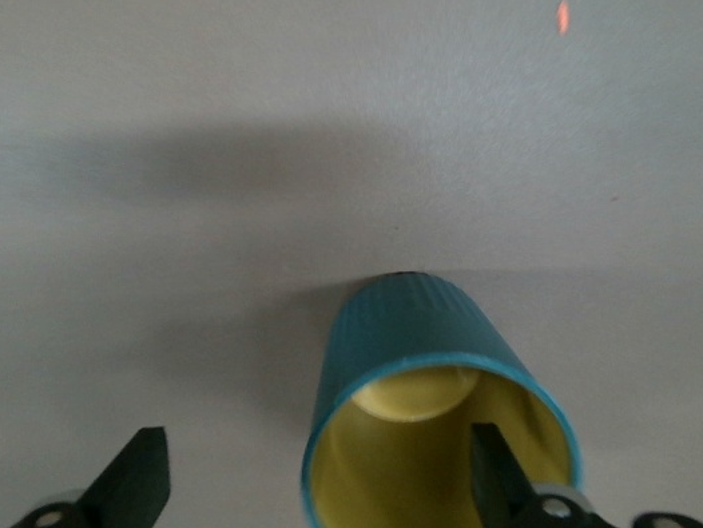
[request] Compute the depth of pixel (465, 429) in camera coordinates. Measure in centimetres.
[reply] 22.1 centimetres.
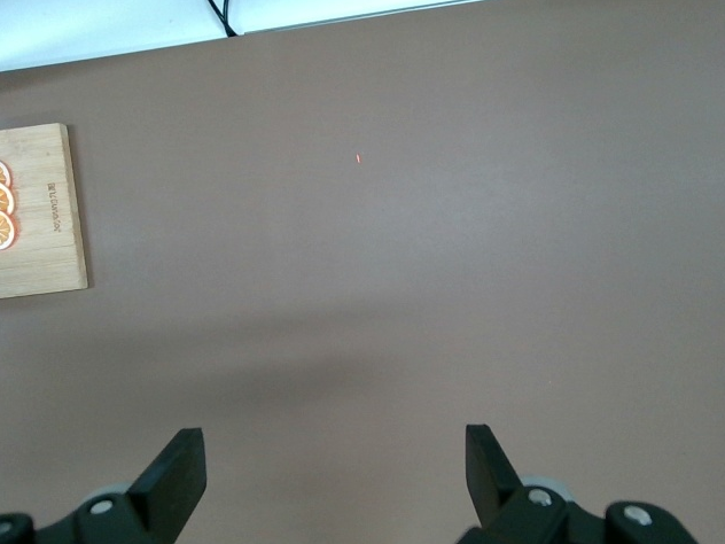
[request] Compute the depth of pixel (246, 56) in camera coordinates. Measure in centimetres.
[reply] 62.4 centimetres.
